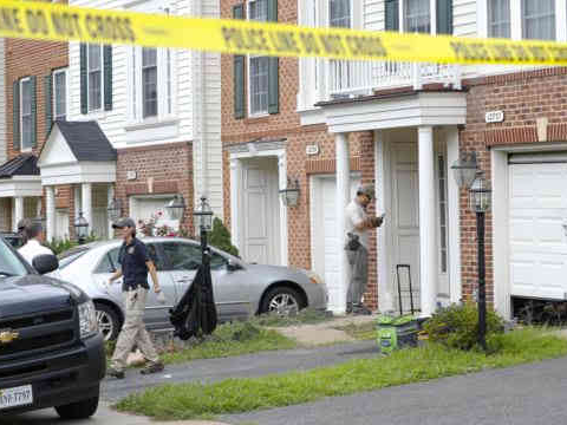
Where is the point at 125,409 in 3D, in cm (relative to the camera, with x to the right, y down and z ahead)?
(-142, 177, 1102)

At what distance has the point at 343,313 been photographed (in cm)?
1840

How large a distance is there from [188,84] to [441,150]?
6.65 meters

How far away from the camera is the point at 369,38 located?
10242 mm

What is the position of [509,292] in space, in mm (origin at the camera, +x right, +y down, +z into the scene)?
(3061, 1079, 16410)

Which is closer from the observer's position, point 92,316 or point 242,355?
point 92,316

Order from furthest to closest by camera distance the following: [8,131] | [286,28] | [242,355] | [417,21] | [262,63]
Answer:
[8,131]
[262,63]
[417,21]
[242,355]
[286,28]

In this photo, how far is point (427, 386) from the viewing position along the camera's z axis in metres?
11.2

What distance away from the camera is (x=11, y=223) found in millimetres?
32670

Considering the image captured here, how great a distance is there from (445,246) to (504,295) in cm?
180

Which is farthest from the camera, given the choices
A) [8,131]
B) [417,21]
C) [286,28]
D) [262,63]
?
[8,131]

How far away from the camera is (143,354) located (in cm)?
1352

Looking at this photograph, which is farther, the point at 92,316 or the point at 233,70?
the point at 233,70

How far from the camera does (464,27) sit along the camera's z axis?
16753 mm

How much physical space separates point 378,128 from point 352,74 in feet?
4.48

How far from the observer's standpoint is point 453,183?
17053 mm

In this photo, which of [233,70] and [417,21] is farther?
[233,70]

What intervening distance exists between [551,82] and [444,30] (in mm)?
2105

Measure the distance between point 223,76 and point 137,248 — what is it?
1002cm

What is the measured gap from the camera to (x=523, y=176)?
16156 mm

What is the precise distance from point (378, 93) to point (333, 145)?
221 cm

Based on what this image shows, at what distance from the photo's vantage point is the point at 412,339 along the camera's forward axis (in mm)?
13319

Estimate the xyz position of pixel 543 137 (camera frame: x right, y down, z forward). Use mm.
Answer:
(3332, -960, 15504)
